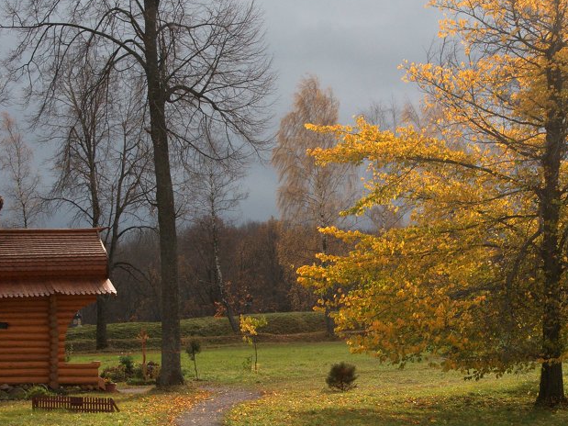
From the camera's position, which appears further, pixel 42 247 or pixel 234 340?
pixel 234 340

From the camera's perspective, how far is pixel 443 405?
1798 cm

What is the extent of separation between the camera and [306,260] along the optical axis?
4562 cm

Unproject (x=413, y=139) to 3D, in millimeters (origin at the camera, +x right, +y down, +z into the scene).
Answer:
(2353, -1345, 15810)

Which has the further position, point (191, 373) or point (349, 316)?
point (191, 373)

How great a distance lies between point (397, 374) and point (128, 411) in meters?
12.8

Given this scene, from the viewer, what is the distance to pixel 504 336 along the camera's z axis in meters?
15.1

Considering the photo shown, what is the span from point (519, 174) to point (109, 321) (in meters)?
59.3

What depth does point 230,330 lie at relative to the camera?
4893 cm

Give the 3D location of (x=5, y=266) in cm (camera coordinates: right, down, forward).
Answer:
(-677, 133, 2204)

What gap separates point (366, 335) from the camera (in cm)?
1579

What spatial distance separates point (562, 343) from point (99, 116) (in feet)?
52.5

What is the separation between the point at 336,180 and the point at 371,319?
99.1 ft

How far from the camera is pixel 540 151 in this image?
15.9 metres

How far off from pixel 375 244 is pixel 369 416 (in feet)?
10.8

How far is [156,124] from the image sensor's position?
882 inches

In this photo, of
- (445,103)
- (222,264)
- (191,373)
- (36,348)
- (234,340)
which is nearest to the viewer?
(445,103)

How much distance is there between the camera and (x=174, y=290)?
22.9 meters

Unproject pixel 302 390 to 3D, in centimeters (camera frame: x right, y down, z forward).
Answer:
(47, 458, 2243)

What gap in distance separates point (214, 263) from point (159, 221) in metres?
34.9

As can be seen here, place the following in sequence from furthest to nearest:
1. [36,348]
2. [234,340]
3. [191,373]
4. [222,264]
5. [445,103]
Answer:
[222,264]
[234,340]
[191,373]
[36,348]
[445,103]

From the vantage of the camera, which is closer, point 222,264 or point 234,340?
point 234,340

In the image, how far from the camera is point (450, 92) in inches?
620
